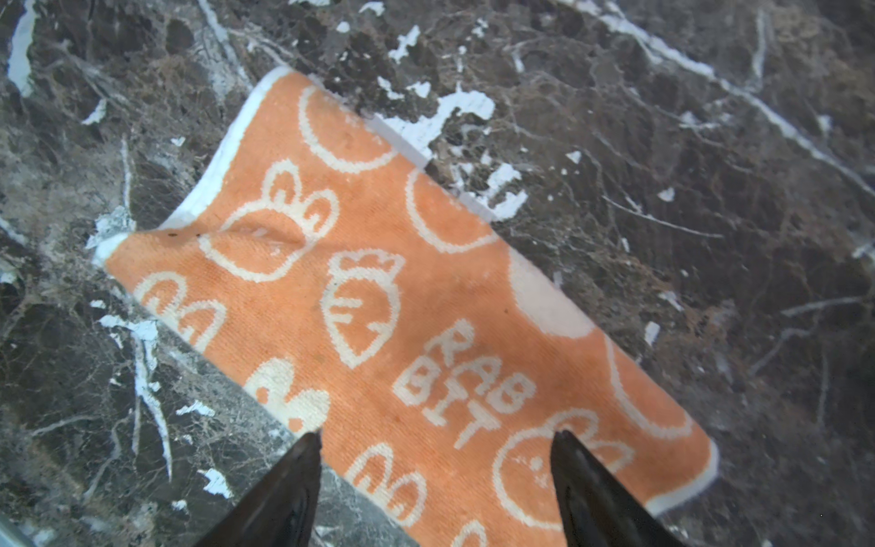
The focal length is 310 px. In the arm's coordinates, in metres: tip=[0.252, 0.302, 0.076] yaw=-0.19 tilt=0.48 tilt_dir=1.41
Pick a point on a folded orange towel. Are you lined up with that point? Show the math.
Folded orange towel: at (402, 307)
Where the gripper would land: (433, 387)
Offset right in the image ≈ -0.015 m
Offset up in the image ≈ 0.037 m
Image right, in the arm's axes = (cos(yaw), sin(yaw)) = (cos(-0.19), sin(-0.19)) = (0.982, -0.189)
Image up, in the arm's axes = (-sin(yaw), cos(yaw)) = (0.189, 0.982)
Move = offset right * image right + offset up * image up = -0.015 * (0.982, -0.189) + 0.037 * (0.189, 0.982) = (-0.008, 0.039) m
Target = tip + move = (0.252, 0.302) + (-0.008, 0.039) = (0.244, 0.341) m
Distance to move = sqrt((-0.008)^2 + 0.039^2) = 0.040 m
Lined up (within 0.02 m)? 0.040 >= 0.02, so no
